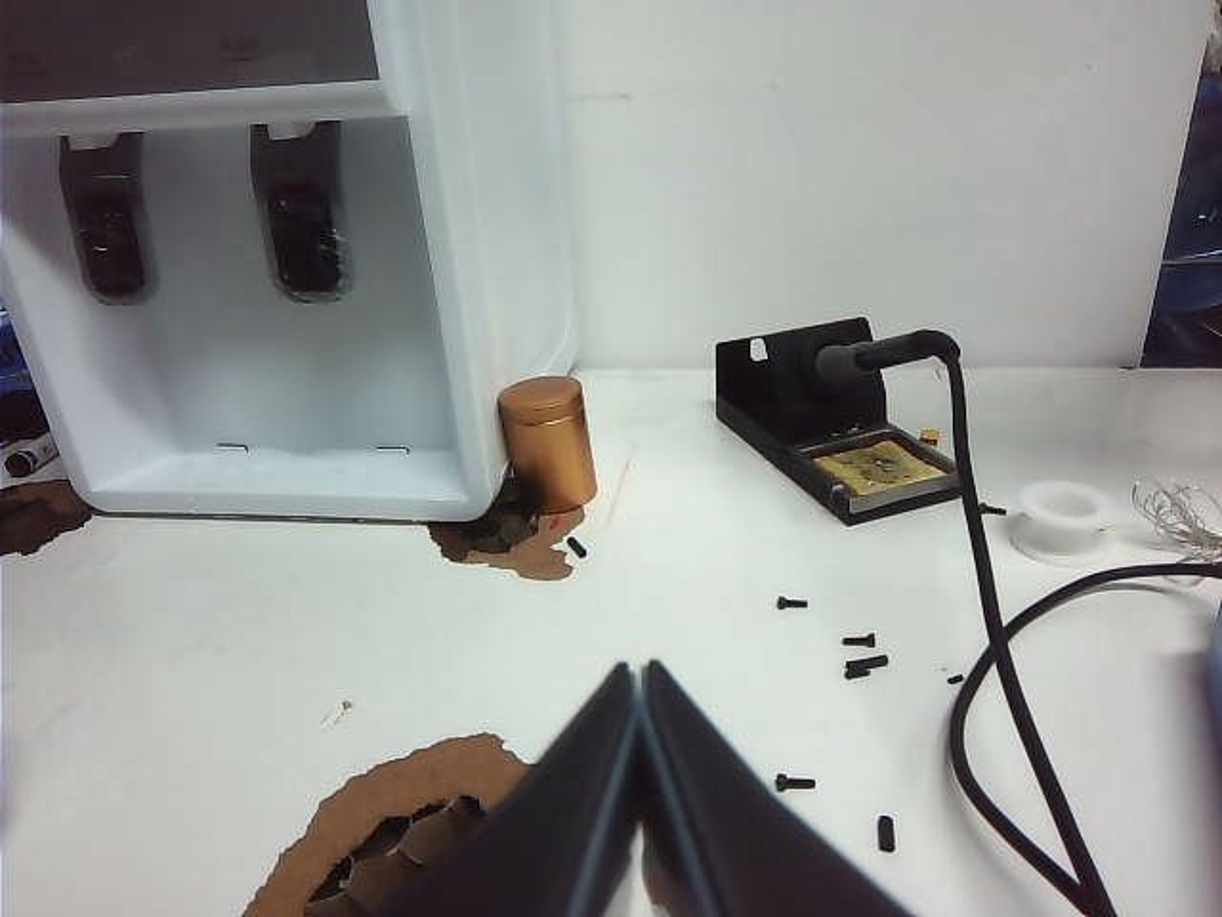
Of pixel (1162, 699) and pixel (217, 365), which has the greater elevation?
pixel (217, 365)
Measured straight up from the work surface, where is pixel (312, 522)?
0.0 inches
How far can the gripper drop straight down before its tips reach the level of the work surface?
7.0 inches
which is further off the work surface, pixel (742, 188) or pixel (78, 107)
pixel (78, 107)
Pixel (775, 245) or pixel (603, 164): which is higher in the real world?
pixel (603, 164)
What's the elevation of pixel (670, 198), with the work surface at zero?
5.2 inches
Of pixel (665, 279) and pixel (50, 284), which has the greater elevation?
pixel (50, 284)
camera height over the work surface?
9.9 inches
